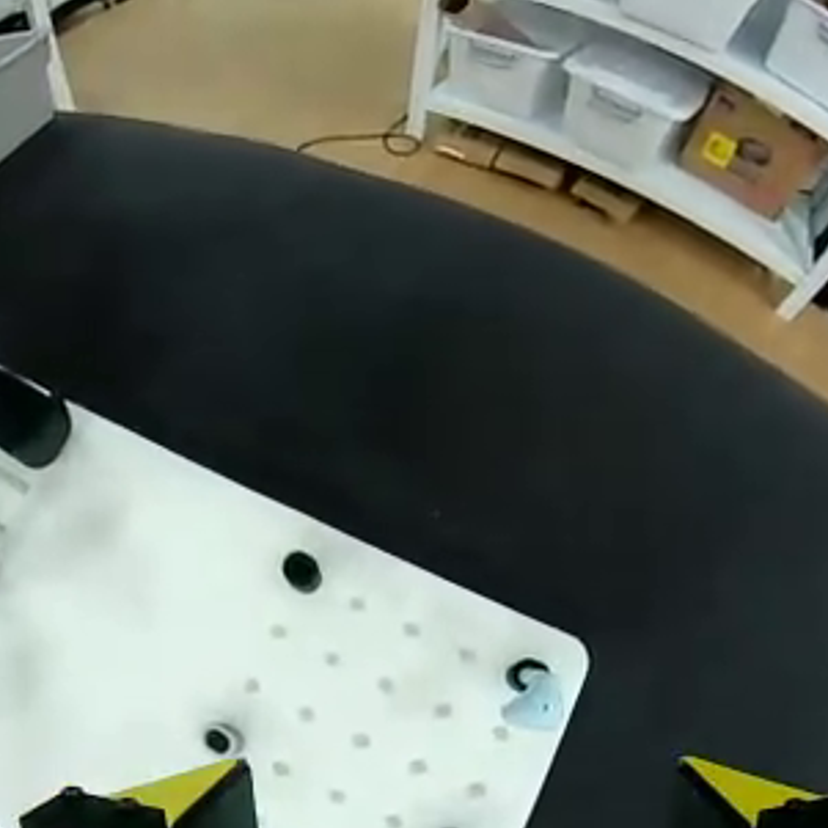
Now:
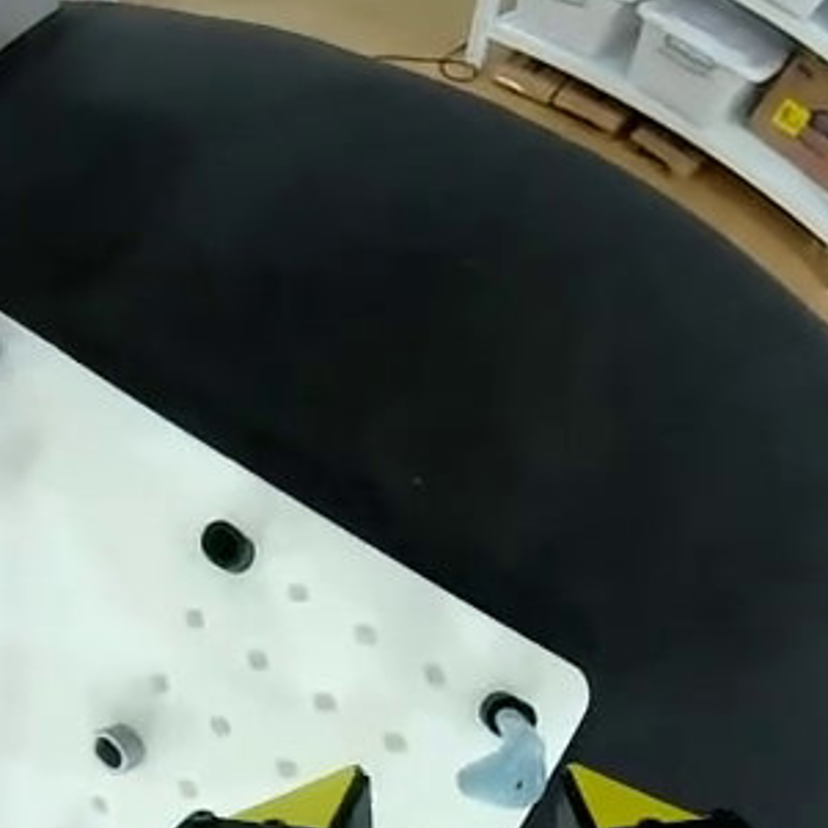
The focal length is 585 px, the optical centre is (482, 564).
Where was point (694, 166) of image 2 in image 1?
[633, 210]
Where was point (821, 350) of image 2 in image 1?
[744, 372]
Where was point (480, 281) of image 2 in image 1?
[464, 355]
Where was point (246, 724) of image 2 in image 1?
[326, 710]
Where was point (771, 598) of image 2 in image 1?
[725, 573]
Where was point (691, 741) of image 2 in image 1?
[677, 691]
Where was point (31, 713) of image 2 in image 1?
[134, 725]
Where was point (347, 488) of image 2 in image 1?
[385, 522]
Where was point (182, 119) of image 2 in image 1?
[197, 229]
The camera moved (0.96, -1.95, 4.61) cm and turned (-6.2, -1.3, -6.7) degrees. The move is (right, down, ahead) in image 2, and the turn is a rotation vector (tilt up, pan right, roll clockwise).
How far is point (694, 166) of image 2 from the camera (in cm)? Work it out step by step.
In image 1: (633, 210)
Lens distortion: too large to triangulate
Depth ≈ 112.0 cm
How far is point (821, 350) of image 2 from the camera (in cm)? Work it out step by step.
In image 1: (744, 372)
Lens distortion: too large to triangulate
Depth ≈ 19.1 cm
